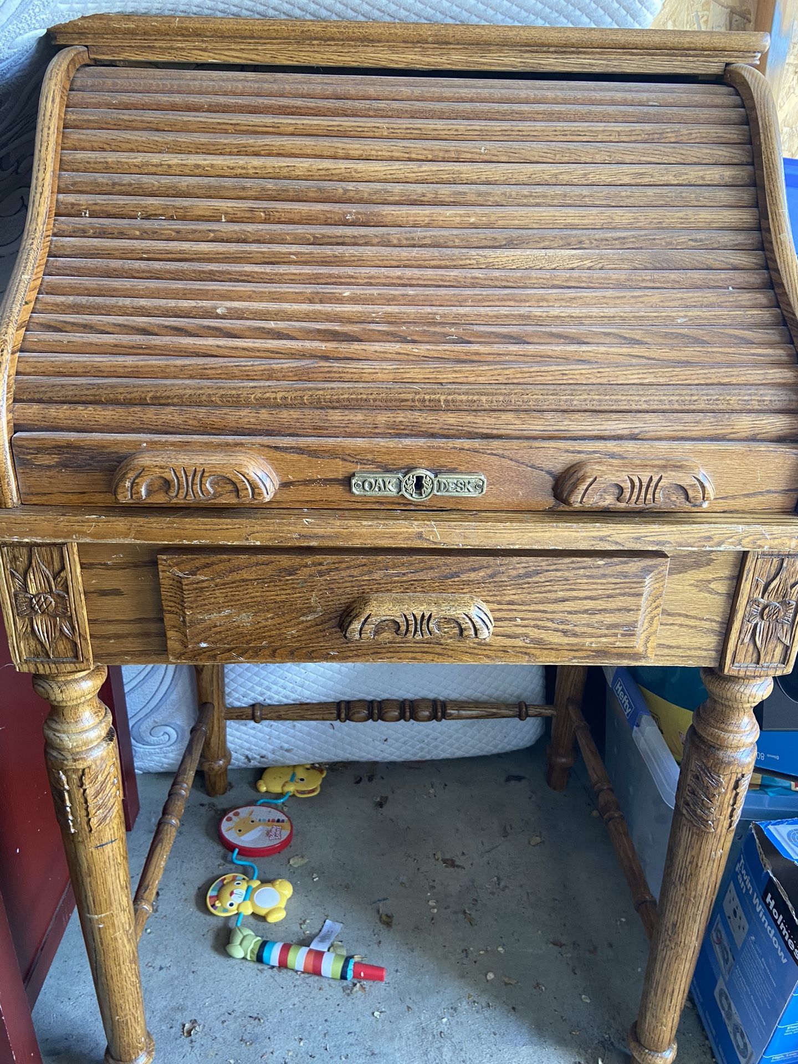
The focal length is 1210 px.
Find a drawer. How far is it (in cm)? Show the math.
Pixel: (413, 605)
Edges: (166, 605), (660, 605)
Apparent size = 660 - 166 = 494 px
True size ≈ 46.7 cm
Distance = focal length · true size / apparent size = 1210 · 46.7 / 494 = 114.4 cm
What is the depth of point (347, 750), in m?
1.84
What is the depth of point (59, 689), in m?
1.18
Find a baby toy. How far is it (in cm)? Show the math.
Pixel: (300, 957)
Edges: (229, 942), (384, 977)
Apparent size = √((384 - 229)² + (977 - 942)²) = 159 px
True size ≈ 19.9 cm
Distance = focal length · true size / apparent size = 1210 · 19.9 / 159 = 151.4 cm
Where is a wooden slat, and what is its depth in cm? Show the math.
Pixel: (405, 335)
Edges: (27, 325), (788, 341)
Apparent size = √((788 - 27)² + (341 - 325)²) = 761 px
True size ≈ 71.0 cm
Distance = focal length · true size / apparent size = 1210 · 71.0 / 761 = 112.9 cm
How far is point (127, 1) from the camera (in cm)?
136.4
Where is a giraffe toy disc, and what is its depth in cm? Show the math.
Pixel: (255, 830)
Edges: (219, 829), (292, 832)
Apparent size = √((292 - 219)² + (832 - 829)²) = 73 px
True size ≈ 10.4 cm
Distance = focal length · true size / apparent size = 1210 · 10.4 / 73 = 172.4 cm
